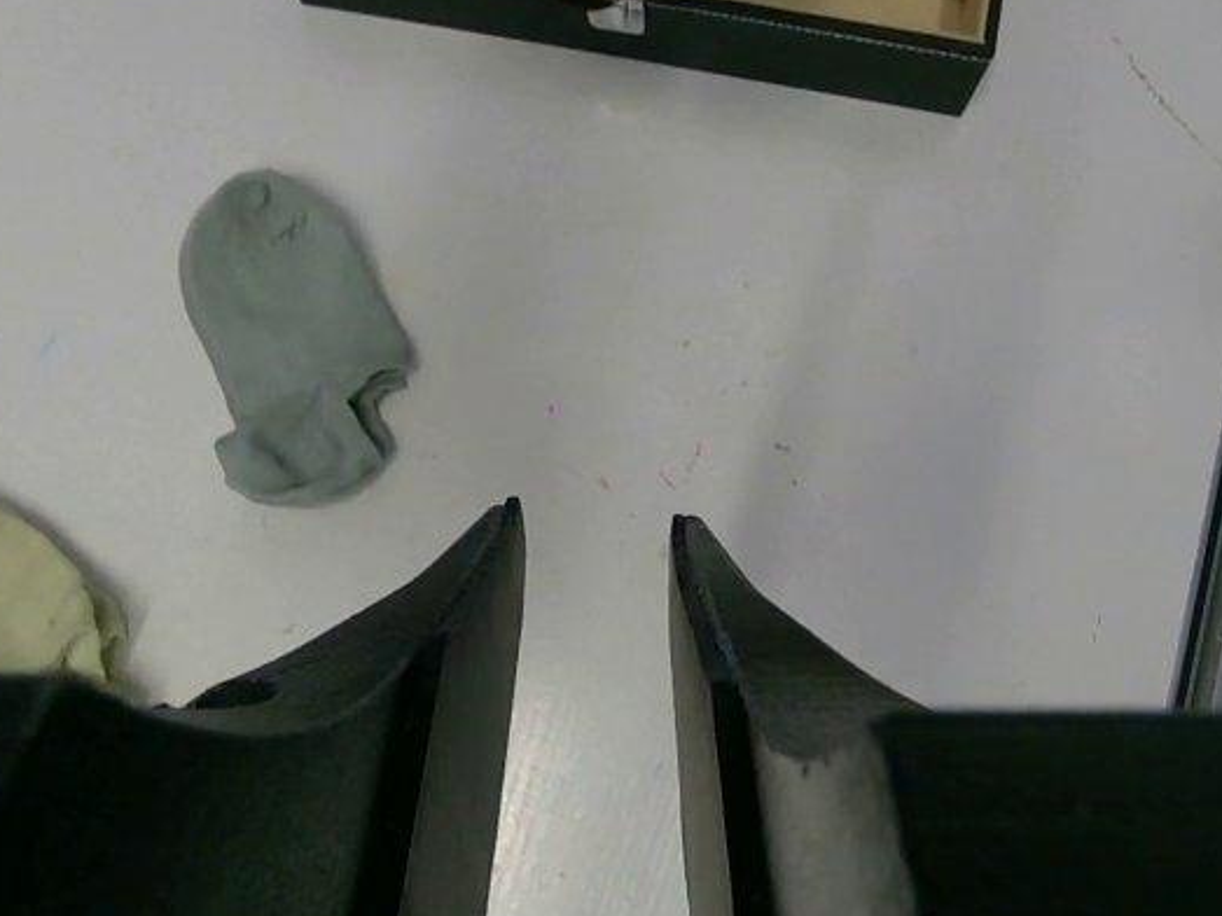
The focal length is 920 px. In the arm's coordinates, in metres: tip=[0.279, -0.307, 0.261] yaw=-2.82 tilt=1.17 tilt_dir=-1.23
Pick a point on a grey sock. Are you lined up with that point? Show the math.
Grey sock: at (288, 307)
Going straight down, the gripper lands at: (655, 632)
Offset right in the image: about -0.167 m
Offset up in the image: about 0.142 m
Image right, in the arm's axes = (cos(yaw), sin(yaw)) = (cos(-2.82), sin(-2.82)) = (-0.949, -0.316)
Image up, in the arm's axes = (-sin(yaw), cos(yaw)) = (0.316, -0.949)
Move = offset right * image right + offset up * image up = -0.167 * (-0.949, -0.316) + 0.142 * (0.316, -0.949) = (0.203, -0.082) m
Target = tip + move = (0.279, -0.307) + (0.203, -0.082) = (0.482, -0.389) m
Distance to move = sqrt(0.203^2 + (-0.082)^2) = 0.219 m
Lined up (within 0.02 m)? 0.219 >= 0.02, so no
